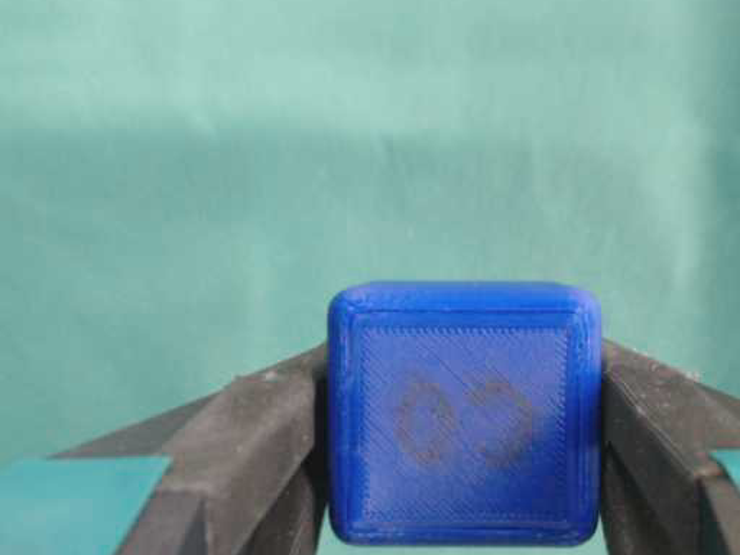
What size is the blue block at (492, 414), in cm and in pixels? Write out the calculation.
Real size ≈ 3.9 cm
Opposite edges: (328, 414), (599, 414)
Size in the image = 599 − 328 = 271 px
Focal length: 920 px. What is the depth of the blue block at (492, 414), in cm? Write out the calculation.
Distance = focal length × real size / size in the image = 920 × 3.9 / 271 = 13.2 cm
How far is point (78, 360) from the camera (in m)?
0.268
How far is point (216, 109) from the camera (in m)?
0.271
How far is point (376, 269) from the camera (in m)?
0.272
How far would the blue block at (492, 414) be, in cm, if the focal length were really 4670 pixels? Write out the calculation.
Distance = focal length × real size / size in the image = 4670 × 3.9 / 271 = 67.2 cm
